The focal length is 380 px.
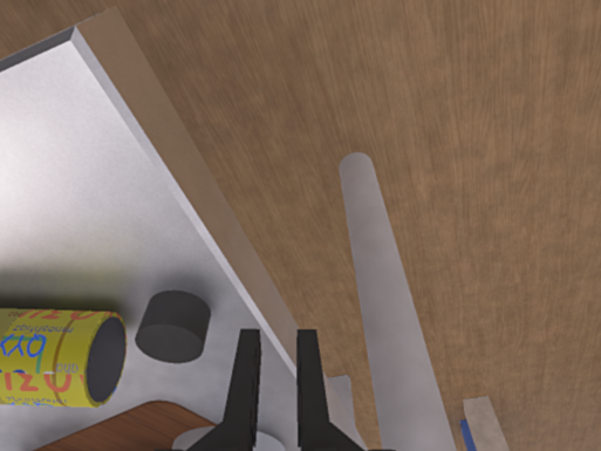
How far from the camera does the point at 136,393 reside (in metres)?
0.18

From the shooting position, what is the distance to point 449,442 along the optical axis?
18.23 inches

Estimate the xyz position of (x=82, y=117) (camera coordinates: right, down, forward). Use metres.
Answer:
(-0.056, -0.027, 0.097)

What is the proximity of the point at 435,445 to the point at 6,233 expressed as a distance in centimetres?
49.0

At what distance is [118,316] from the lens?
144mm

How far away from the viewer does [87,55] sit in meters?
0.09

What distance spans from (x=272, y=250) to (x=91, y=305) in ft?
3.57

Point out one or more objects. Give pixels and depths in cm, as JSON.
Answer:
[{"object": "battery", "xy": [19, 356], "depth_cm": 12.0}, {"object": "cap", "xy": [173, 327], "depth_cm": 12.6}]

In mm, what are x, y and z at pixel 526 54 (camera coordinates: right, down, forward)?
(497, -376, 867)

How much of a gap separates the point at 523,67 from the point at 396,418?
815mm

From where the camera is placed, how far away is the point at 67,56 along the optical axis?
87 mm

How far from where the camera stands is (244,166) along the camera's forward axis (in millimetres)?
1038

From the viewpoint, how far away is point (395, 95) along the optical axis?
36.23 inches

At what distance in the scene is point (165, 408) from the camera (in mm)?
192

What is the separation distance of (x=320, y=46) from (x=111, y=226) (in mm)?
837
